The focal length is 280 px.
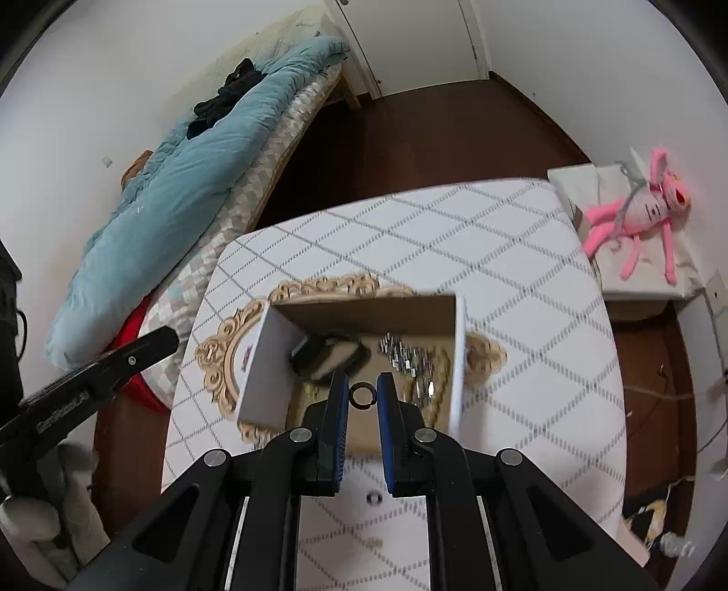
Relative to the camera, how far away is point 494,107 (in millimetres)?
1183

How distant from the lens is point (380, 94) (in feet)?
5.508

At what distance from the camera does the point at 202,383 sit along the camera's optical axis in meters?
0.345

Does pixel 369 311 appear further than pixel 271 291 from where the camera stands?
No

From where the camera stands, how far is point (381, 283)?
0.314m

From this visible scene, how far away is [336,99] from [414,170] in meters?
1.252

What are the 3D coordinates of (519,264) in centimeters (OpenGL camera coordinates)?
(16.7, 4.7, -26.1)

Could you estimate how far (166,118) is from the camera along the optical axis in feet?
5.044

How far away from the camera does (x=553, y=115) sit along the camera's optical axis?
33.20 inches

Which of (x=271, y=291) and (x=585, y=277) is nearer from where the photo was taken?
(x=585, y=277)

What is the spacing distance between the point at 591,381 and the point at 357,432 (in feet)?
0.729

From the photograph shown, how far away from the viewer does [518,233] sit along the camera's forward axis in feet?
0.909

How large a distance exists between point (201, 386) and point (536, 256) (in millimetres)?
456

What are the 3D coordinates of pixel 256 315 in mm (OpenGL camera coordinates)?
(-143, -8, -365)

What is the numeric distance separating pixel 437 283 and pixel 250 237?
13.69 inches

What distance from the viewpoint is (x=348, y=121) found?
161.7cm

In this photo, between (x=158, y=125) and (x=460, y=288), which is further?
(x=158, y=125)
